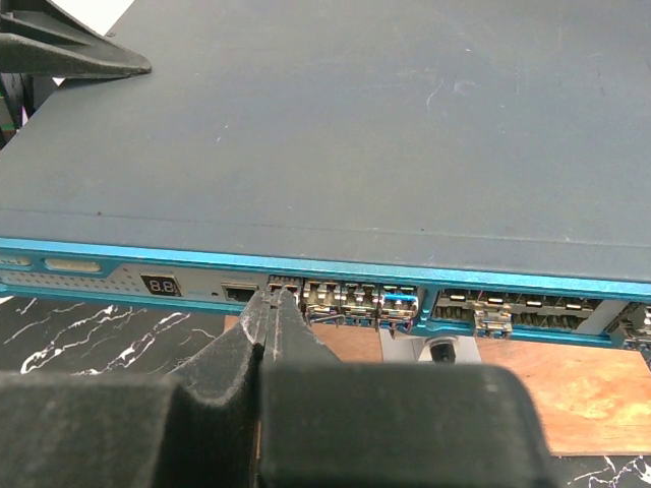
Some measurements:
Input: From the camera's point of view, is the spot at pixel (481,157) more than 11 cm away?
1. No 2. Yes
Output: 2. Yes
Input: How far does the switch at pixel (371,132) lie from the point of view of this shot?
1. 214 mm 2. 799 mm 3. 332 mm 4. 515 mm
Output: 1. 214 mm
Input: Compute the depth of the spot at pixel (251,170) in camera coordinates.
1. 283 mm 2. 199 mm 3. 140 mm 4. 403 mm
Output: 2. 199 mm
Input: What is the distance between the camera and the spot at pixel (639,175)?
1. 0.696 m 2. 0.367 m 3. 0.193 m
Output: 3. 0.193 m
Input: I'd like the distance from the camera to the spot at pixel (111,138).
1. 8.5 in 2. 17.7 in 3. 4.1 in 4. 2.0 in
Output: 1. 8.5 in
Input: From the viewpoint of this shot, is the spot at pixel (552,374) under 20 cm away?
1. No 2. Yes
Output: 1. No
